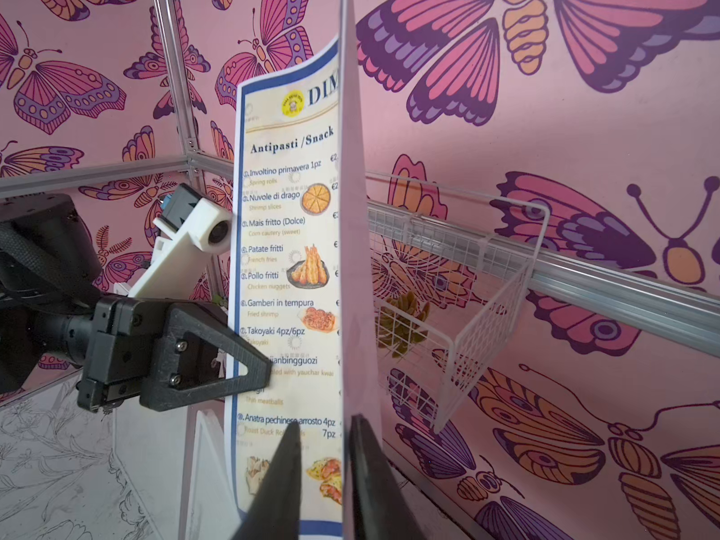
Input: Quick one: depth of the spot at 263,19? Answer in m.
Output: About 0.467 metres
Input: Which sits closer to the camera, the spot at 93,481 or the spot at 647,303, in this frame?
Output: The spot at 647,303
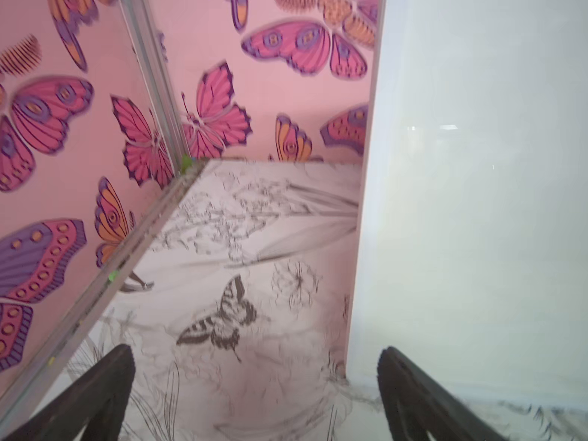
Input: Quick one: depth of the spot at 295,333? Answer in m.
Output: About 0.249 metres
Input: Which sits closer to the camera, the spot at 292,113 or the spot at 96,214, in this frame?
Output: The spot at 96,214
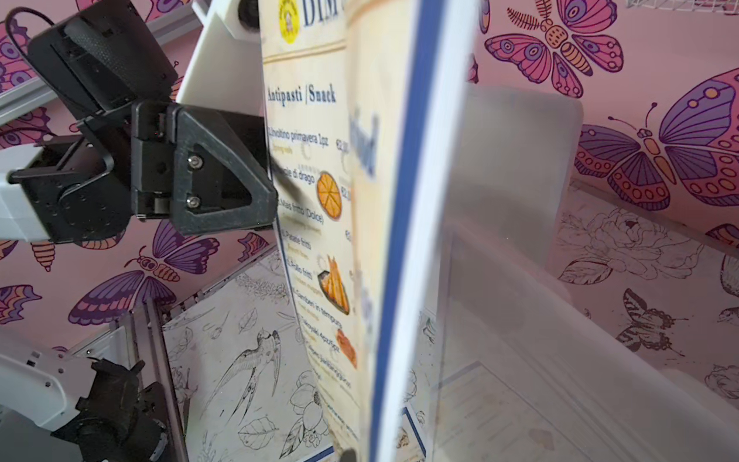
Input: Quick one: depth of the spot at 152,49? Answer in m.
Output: About 0.270 metres
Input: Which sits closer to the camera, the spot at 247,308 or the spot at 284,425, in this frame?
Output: The spot at 284,425
